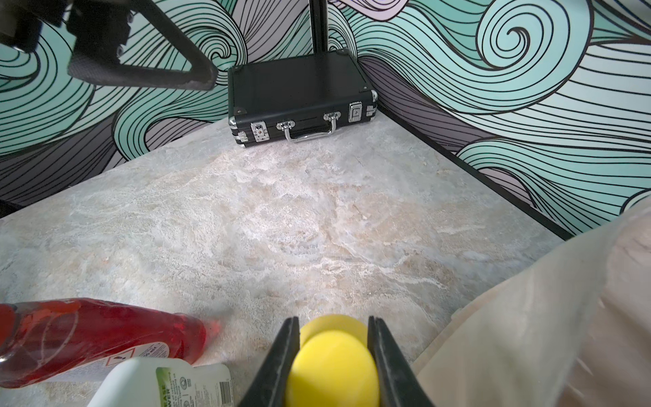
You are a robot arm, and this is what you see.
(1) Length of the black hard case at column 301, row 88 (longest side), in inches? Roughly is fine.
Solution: I make the black hard case at column 301, row 88 about 12 inches.
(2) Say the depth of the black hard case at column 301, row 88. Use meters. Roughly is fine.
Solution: The depth is 0.48 meters.
